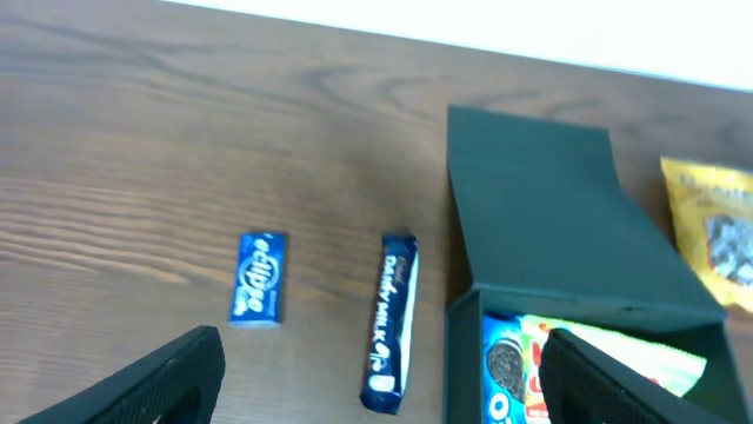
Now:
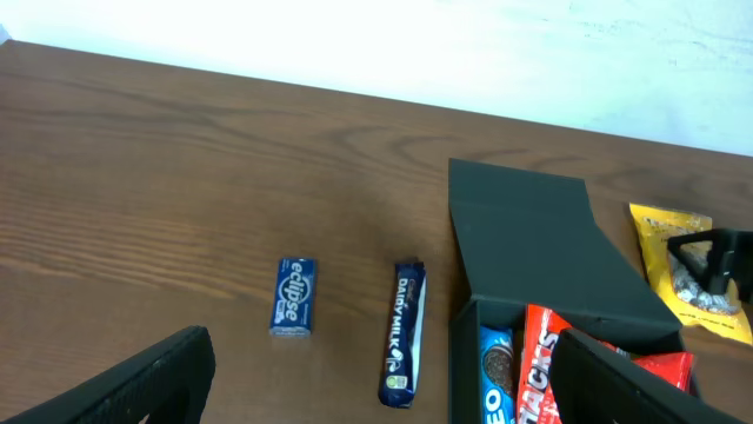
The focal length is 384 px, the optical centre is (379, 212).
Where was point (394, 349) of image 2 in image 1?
[379, 343]
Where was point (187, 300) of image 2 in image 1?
[131, 287]
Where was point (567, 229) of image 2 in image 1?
[586, 190]
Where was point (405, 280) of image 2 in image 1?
[393, 259]
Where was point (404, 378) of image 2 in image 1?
[390, 379]
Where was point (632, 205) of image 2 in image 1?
[663, 160]
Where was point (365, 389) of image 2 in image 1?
[345, 387]
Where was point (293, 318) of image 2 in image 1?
[257, 309]
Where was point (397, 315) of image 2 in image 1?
[383, 301]
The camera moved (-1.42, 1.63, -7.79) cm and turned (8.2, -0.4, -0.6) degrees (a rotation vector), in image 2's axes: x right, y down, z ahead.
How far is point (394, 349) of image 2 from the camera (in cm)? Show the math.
Same point in image 1: (379, 343)
Lens distortion: small
With the camera's turn undone = (379, 343) rotated by (-8.2, 0.4, 0.6) degrees = (380, 408)
Shift in y = 408 - 349 = 59 px
Pixels from centre = 408 - 212 = 196 px
Depth = (focal length · move down - pixels from centre · move ahead) / shift = (384 · 1.63 - 196 · (-7.79)) / 59 = (625.92 - (-1526.84)) / 59 = 2152.76 / 59 = 36.5 cm
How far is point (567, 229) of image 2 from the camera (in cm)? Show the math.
Same point in image 1: (586, 190)
Lens distortion: small
With the camera's turn undone = (586, 190) rotated by (-8.2, 0.4, 0.6) degrees = (590, 247)
Shift in x = 590 - 567 = 23 px
Pixels from centre = 590 - 379 = 211 px
Depth = (focal length · move right - pixels from centre · move ahead) / shift = (384 · (-1.42) - 211 · (-7.79)) / 23 = (-545.28 - (-1643.69)) / 23 = 1098.41 / 23 = 47.8 cm
